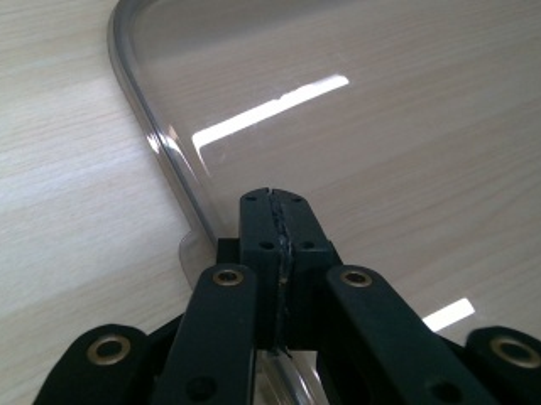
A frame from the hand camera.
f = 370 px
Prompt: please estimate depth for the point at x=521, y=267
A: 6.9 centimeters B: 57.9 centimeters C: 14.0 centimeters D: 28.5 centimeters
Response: C: 14.0 centimeters

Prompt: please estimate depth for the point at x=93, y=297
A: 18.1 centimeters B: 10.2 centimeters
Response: B: 10.2 centimeters

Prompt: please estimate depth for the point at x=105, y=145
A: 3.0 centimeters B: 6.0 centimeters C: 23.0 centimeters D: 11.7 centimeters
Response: D: 11.7 centimeters

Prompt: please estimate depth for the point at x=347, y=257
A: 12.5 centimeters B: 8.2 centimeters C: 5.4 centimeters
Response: A: 12.5 centimeters

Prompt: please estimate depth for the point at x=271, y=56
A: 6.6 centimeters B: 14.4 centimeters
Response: B: 14.4 centimeters

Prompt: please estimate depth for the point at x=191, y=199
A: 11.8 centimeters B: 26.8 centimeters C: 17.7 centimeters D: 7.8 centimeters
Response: A: 11.8 centimeters

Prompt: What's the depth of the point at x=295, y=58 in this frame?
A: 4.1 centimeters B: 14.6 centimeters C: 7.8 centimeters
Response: B: 14.6 centimeters

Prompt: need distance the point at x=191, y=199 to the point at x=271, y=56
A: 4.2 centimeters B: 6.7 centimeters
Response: B: 6.7 centimeters

